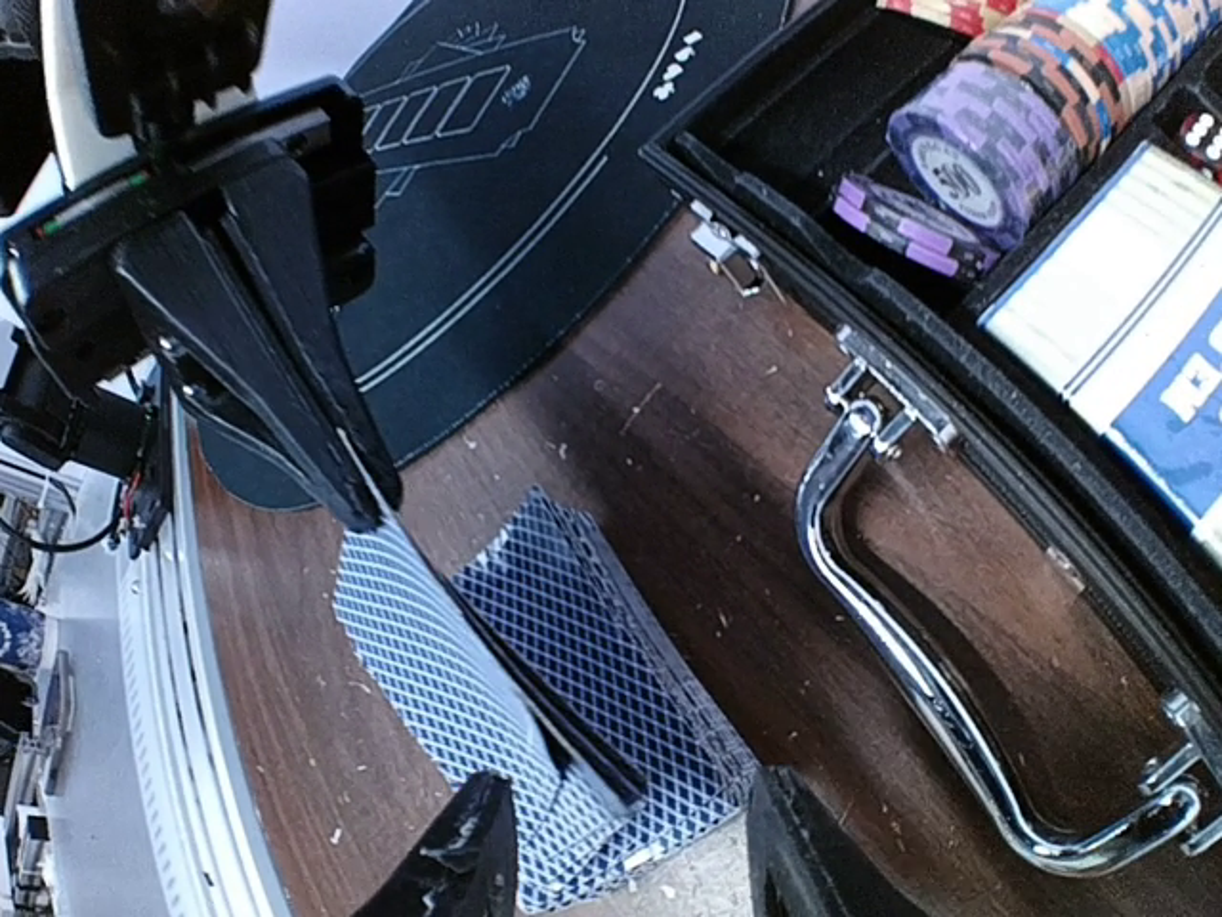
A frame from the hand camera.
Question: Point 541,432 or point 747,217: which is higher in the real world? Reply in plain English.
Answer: It's point 747,217.

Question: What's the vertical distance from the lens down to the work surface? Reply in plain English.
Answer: The camera is at 0.143 meters.

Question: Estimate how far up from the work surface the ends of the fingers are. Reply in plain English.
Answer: The drop is 0.052 meters.

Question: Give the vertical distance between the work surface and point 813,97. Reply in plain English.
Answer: Its height is 0.018 meters.

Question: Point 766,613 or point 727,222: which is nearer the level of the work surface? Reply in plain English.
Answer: Point 766,613 is lower.

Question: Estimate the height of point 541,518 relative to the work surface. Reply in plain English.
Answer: Its height is 0.019 meters.

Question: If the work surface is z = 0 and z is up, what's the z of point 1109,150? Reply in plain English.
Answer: It's 0.025 meters up.

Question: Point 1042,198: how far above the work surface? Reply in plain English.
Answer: It's 0.030 meters up.

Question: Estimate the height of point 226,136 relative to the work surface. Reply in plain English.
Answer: It's 0.120 meters up.

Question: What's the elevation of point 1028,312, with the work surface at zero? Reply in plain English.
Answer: It's 0.027 meters up.

